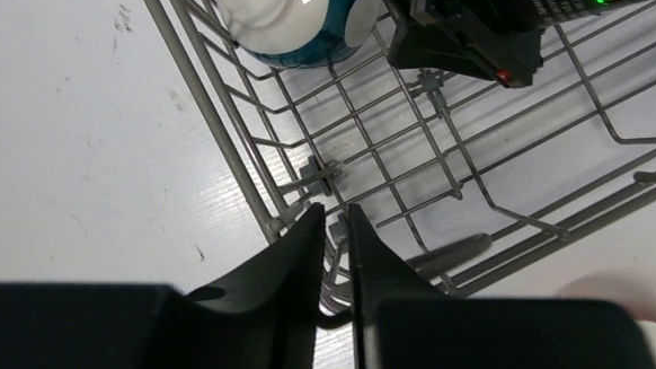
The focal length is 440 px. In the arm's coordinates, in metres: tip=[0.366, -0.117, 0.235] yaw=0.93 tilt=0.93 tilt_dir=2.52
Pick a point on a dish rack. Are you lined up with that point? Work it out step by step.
Dish rack: at (560, 163)
Where the gripper would land if lowered vertically: (355, 193)
Offset right in the picture ≈ 0.172 m
Offset up in the picture ≈ 0.027 m
Picture right, in the arm's axes = (cos(yaw), sin(yaw)) = (cos(0.93), sin(0.93)) = (0.598, 0.802)
Picture up, in the arm's axes = (-sin(yaw), cos(yaw)) = (-0.802, 0.598)
Move = offset right × picture right + offset up × picture up = 0.172 × (0.598, 0.802) + 0.027 × (-0.802, 0.598) = (0.081, 0.154) m
Target = tip + move = (0.366, -0.117) + (0.081, 0.154) = (0.447, 0.037) m
Distance to move = √(0.081² + 0.154²) = 0.174 m
Lined up (within 0.02 m)? 0.174 ≥ 0.02, so no
